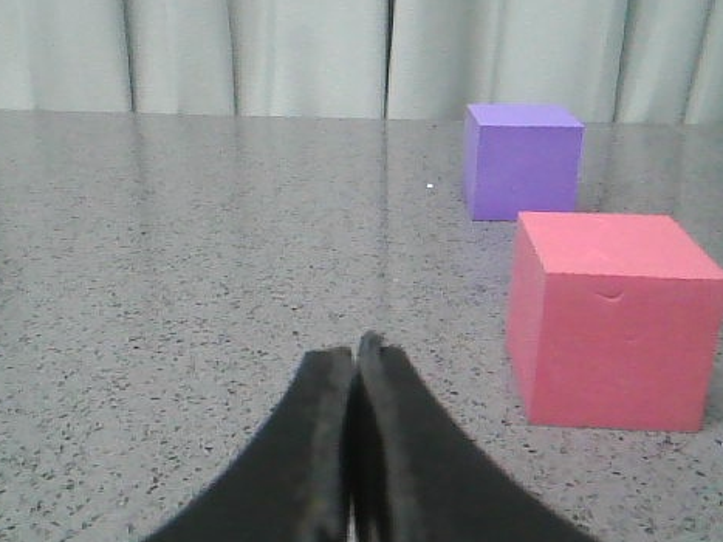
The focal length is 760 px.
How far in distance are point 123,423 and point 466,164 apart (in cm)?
29.8

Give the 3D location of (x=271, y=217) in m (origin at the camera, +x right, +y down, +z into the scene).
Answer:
(-0.056, -0.033, 0.468)

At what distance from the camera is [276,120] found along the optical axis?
2.319 ft

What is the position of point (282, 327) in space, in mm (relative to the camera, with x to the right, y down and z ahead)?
(-35, 25, 340)

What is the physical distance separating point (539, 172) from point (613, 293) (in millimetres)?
209

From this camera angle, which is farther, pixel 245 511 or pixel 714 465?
pixel 714 465

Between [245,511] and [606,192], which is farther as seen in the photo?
[606,192]

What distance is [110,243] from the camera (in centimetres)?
42.8

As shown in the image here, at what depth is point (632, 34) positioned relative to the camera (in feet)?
2.259

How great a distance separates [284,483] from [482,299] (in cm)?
29.7

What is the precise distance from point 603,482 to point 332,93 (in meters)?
0.529

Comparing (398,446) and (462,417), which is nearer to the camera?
(398,446)

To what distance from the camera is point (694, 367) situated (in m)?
0.263

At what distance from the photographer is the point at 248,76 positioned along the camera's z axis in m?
0.714

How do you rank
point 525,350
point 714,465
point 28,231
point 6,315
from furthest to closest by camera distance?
point 28,231 > point 6,315 > point 525,350 > point 714,465

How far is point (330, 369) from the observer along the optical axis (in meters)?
0.111

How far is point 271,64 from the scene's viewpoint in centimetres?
70.7

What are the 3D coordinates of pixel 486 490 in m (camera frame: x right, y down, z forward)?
(0.013, 0.022, 0.079)

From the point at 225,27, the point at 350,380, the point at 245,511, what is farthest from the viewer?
the point at 225,27

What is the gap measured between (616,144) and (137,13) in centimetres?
44.8

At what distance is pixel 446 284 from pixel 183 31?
0.431 metres

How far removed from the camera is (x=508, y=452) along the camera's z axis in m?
0.262

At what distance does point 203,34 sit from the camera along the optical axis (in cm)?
68.8
